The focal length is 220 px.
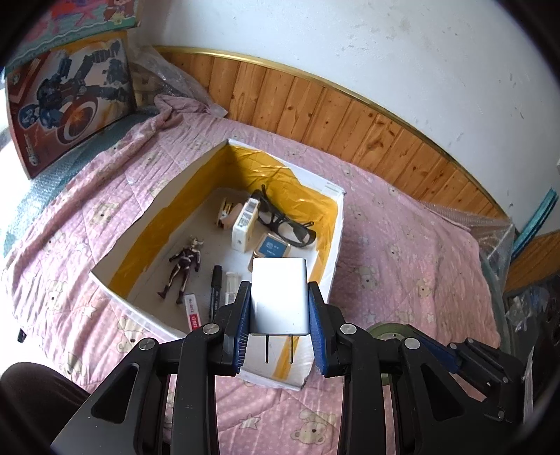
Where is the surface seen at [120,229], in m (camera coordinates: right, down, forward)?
(-0.273, -0.005, 0.307)

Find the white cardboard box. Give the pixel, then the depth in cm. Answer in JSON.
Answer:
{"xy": [334, 245], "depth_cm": 27.0}

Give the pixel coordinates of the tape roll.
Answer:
(385, 331)

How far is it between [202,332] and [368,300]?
0.364m

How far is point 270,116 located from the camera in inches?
25.11

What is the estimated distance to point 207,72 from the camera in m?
0.550

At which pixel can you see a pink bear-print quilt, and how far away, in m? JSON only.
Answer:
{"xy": [403, 252], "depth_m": 0.485}

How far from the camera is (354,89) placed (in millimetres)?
512

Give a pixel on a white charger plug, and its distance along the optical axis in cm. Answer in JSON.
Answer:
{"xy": [280, 294], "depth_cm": 10.7}

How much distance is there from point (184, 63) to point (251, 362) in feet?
2.795

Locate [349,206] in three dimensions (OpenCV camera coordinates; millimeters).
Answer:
(184, -66, 530)

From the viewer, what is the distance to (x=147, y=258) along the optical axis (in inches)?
10.20

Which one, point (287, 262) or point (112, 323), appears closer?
point (287, 262)

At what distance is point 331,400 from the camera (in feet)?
0.775

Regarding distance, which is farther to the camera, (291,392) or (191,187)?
(191,187)

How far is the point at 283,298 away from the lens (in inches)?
4.17

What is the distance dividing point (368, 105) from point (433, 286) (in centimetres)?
54.1

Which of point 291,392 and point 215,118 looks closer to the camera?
point 291,392

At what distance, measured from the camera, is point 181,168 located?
44.2cm

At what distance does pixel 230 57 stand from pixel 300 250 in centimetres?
61.6

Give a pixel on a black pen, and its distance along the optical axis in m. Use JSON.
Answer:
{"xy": [216, 291], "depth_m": 0.289}

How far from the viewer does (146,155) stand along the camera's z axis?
435 millimetres
